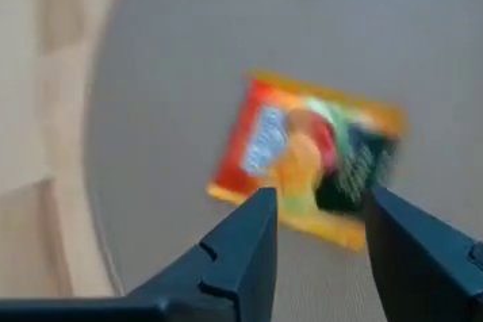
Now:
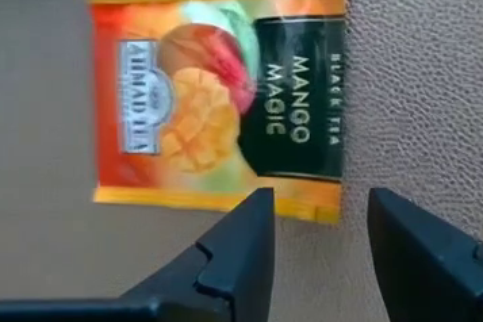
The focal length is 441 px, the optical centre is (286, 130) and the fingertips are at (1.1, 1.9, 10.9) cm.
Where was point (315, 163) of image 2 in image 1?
[357, 209]
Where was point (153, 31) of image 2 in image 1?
[285, 106]
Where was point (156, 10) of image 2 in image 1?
[290, 95]
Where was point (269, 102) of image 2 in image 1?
[342, 168]
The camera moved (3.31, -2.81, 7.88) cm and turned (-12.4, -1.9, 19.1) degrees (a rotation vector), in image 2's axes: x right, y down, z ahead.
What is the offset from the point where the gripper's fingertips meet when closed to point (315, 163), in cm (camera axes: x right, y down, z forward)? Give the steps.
Match in image 1: (357, 209)
Lens distortion: small
With the camera's turn undone = (357, 209) rotated by (12.4, 1.9, -19.1) degrees = (377, 85)
Shift in y = 85 - 163 = -78 px
Pixels from centre = 85 - 130 = -45 px
Depth = (focal length * move down - pixels from centre * move ahead) / shift = (441 * (-2.81) - (-45) * 7.88) / (-78) = (-1239.21 - (-354.6)) / (-78) = -884.61 / (-78) = 11.3 cm
Right of the camera = (x - centre x) * depth / focal length = (315 - 286) * 11.3 / 441 = 0.7 cm
Down from the camera = (y - centre y) * depth / focal length = (163 - 130) * 11.3 / 441 = 0.8 cm
From the fingertips = (right, down, depth) - fingertips = (0.7, 0.8, 11.3) - (1.1, 1.9, 10.9) = (-0.4, -1.1, 0.4) cm
If I closed now, would that point be between the fingertips? maybe
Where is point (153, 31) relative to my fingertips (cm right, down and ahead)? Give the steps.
Match in image 1: (285, 106)
Lens distortion: small
With the camera's turn undone = (285, 106) rotated by (12.4, 1.9, -19.1) degrees = (275, 9)
Shift in x = 275 - 153 = 122 px
Pixels from centre = 275 - 286 = -11 px
Depth = (focal length * move right - pixels from centre * move ahead) / shift = (441 * 3.31 - (-11) * 7.88) / 122 = (1459.71 - (-86.68)) / 122 = 1546.39 / 122 = 12.7 cm
Right of the camera = (x - centre x) * depth / focal length = (153 - 286) * 12.7 / 441 = -3.8 cm
Down from the camera = (y - centre y) * depth / focal length = (31 - 130) * 12.7 / 441 = -2.9 cm
From the fingertips = (right, down, depth) - fingertips = (-3.8, -2.9, 12.7) - (1.1, 1.9, 10.9) = (-4.9, -4.8, 1.8) cm
If I closed now, would that point be between the fingertips? no
